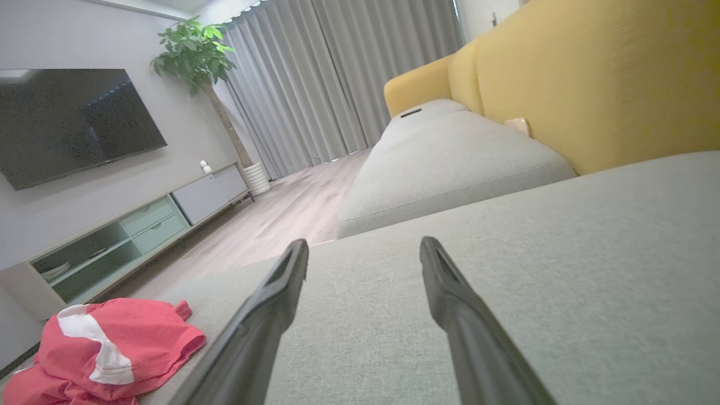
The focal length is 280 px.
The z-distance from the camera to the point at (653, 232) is 0.24 metres.
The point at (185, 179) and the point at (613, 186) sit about 3.33 metres from each other.
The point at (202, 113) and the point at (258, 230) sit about 2.10 metres from each other.
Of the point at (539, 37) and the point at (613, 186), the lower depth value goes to the point at (613, 186).
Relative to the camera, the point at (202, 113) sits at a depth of 3.26 metres.
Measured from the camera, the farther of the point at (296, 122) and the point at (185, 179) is the point at (296, 122).
